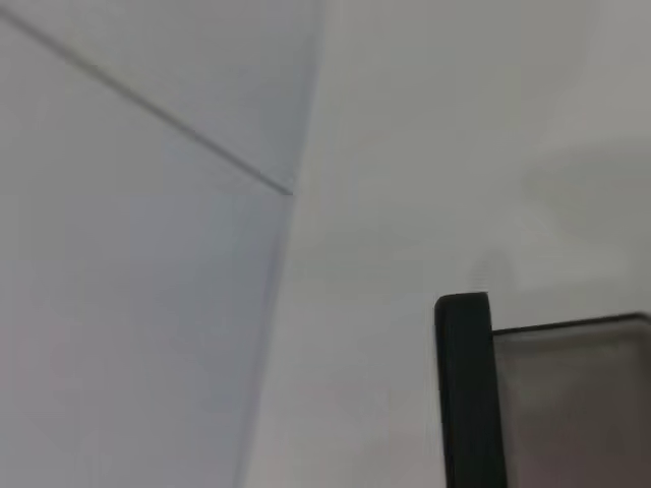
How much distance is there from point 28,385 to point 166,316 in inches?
3.30

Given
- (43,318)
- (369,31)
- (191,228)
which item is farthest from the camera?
(369,31)

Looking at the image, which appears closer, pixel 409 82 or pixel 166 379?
pixel 166 379

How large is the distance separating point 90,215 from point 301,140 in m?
0.188

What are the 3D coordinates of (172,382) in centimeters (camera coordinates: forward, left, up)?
(35.9, 8.4, -7.8)

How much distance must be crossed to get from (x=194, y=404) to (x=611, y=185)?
0.860 ft

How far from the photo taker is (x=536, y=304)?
327mm

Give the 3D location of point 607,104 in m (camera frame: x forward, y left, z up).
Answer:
(0.346, -0.160, 0.079)

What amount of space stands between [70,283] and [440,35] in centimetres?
30.4

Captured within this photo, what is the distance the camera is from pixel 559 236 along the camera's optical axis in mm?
333

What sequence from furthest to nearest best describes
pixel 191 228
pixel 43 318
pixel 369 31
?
pixel 369 31 > pixel 191 228 > pixel 43 318

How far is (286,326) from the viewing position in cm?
43.3

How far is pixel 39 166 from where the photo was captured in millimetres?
320

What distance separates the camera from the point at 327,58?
20.40 inches

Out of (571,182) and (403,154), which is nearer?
(571,182)

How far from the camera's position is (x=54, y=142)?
1.077ft

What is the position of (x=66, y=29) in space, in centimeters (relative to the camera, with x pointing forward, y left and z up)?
(34.9, 14.1, 12.1)

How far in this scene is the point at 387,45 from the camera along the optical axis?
48.4 cm

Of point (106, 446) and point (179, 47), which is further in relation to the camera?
point (179, 47)

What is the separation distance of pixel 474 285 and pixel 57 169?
0.773 ft

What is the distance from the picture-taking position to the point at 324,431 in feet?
1.249

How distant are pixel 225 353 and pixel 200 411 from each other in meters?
0.038

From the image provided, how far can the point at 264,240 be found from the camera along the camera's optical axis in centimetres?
43.2
